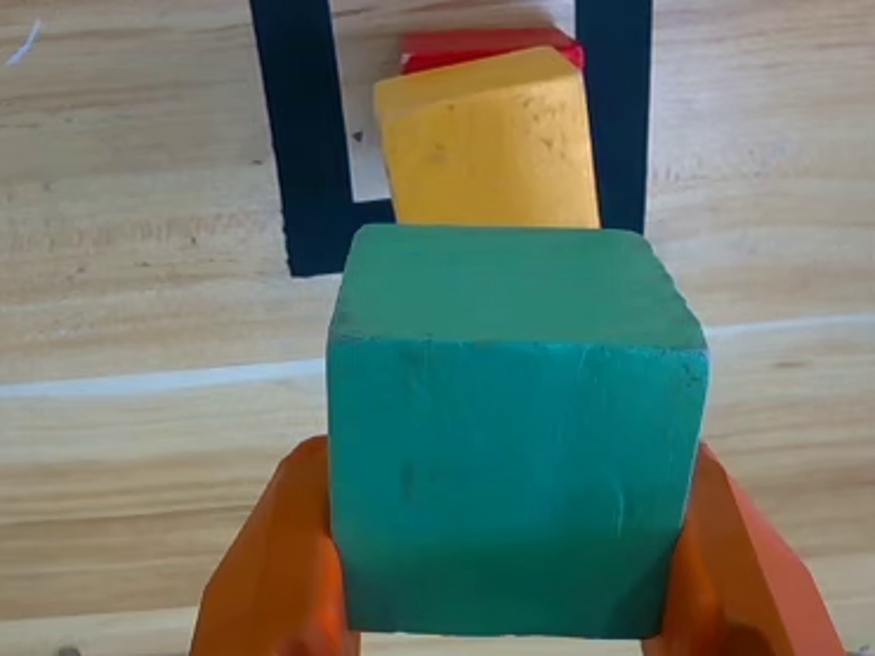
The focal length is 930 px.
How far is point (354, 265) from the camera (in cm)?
11.2
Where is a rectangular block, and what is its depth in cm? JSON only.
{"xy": [517, 371], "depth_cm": 9.7}
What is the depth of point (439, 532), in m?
0.11
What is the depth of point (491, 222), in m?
0.18
